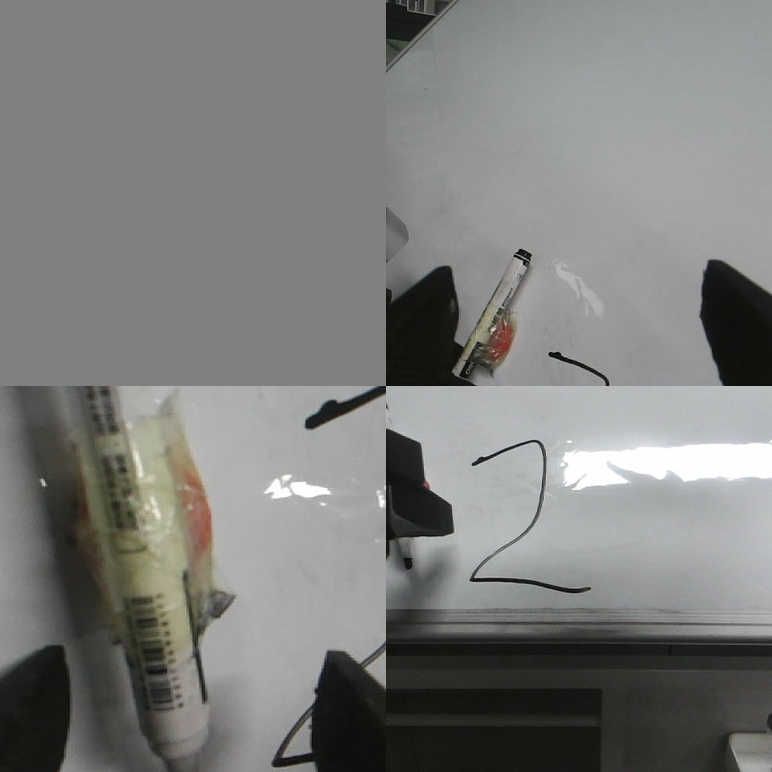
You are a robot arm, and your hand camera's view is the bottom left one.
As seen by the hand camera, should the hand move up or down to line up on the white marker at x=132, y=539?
up

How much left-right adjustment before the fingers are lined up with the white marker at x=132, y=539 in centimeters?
1.1 to the left

